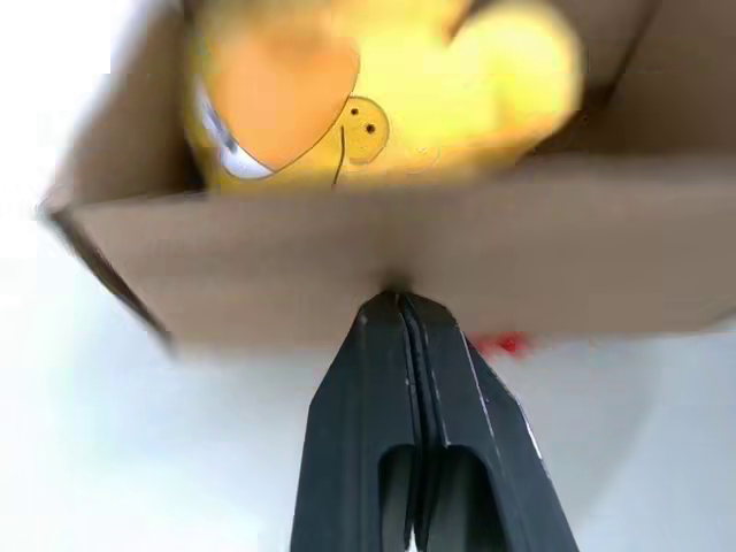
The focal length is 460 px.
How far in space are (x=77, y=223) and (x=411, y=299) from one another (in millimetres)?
59

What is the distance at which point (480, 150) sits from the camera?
0.12m

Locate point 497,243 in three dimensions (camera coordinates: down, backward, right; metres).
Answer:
(-0.006, -0.084, 0.024)

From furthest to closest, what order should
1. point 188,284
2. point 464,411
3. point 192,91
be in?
point 192,91
point 188,284
point 464,411

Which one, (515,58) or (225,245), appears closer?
(225,245)

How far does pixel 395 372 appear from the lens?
0.07m

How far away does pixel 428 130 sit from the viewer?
0.391 ft

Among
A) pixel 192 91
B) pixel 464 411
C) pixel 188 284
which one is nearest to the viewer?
pixel 464 411

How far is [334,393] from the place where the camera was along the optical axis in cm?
6.5

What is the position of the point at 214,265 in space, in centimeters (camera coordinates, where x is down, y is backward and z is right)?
(-0.2, -8.5, -2.9)

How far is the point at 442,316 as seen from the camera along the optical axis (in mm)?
77

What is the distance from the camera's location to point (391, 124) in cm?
11.7

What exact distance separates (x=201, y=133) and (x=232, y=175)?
17 mm

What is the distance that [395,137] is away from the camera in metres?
0.12

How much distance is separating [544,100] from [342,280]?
7.9cm

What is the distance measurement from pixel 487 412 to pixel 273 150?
0.09 meters

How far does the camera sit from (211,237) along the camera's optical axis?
78 mm

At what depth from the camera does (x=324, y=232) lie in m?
0.08

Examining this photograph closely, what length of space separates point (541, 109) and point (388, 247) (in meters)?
0.07

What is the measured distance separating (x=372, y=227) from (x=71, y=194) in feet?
0.18

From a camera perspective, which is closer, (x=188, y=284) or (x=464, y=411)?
(x=464, y=411)

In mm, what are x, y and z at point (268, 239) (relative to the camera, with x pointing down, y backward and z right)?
(-7, -79, -17)

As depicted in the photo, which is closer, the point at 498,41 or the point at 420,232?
the point at 420,232
